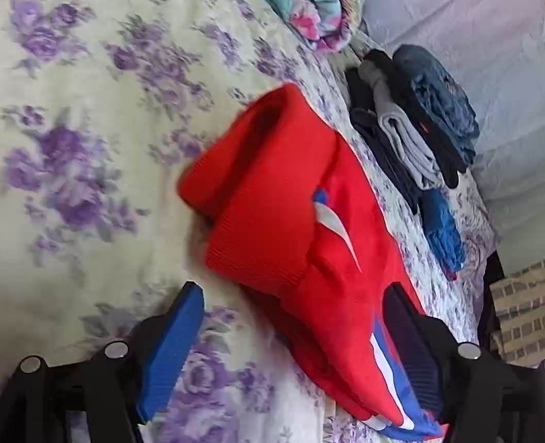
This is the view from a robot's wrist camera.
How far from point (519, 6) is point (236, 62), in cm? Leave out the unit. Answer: 88.6
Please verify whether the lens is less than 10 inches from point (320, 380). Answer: Yes
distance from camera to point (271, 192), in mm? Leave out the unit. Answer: 124
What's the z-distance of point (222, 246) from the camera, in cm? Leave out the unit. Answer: 12.0
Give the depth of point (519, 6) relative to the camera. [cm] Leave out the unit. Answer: 51.7
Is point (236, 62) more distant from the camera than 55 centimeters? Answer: No
